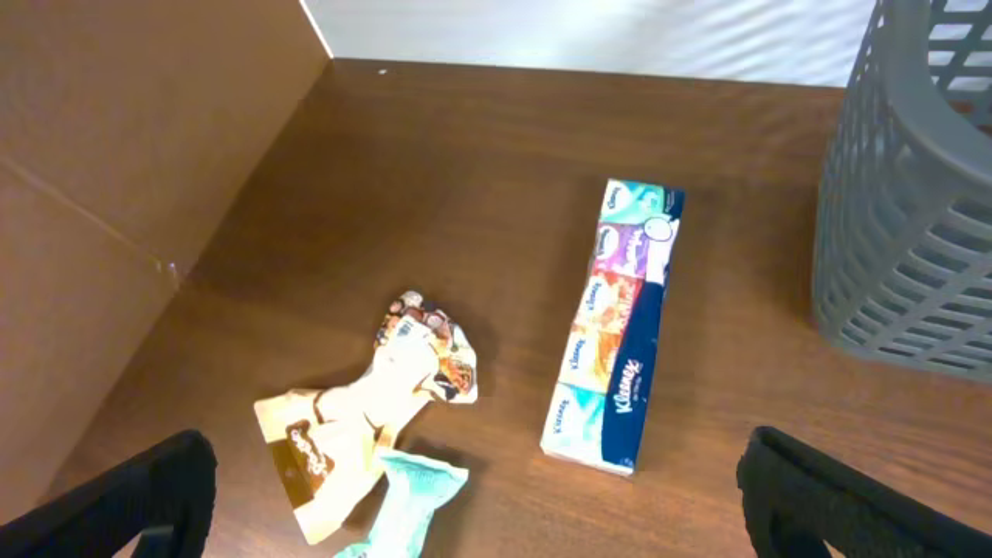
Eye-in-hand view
**Question:** Find the offset of the teal packet at (413, 504) from the fingertip point, expressed in the gripper frame. Roughly is fine. Say it as you would aloud.
**Answer:** Left seventy-one millimetres, down two hundred eighty-three millimetres and forward two hundred twenty-five millimetres.

**Question:** Looking down the gripper's axis, how far ahead of the tips is the Kleenex tissue pack at (622, 324)? Roughly is fine. Say it as you would aloud.
**Answer:** Two hundred ninety-six millimetres.

**Question:** Please report the left/right offset of the Kleenex tissue pack at (622, 324) from the gripper. Roughly is fine. Say it as you would aloud.
**Answer:** Right one hundred five millimetres.

